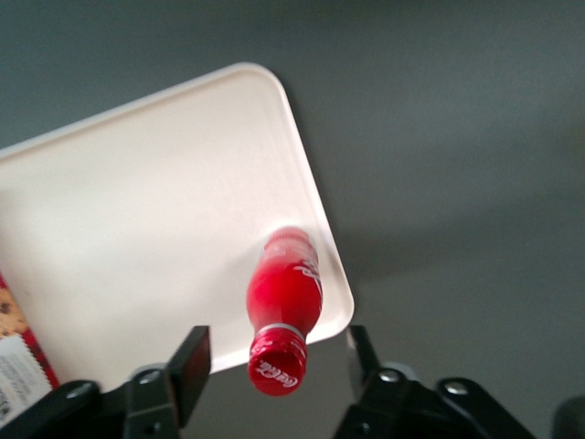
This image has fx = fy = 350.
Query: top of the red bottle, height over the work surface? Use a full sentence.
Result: The top of the red bottle is 183 mm above the work surface.
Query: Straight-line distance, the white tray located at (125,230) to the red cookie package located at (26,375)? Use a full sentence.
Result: The distance separating the white tray located at (125,230) and the red cookie package located at (26,375) is roughly 157 mm.
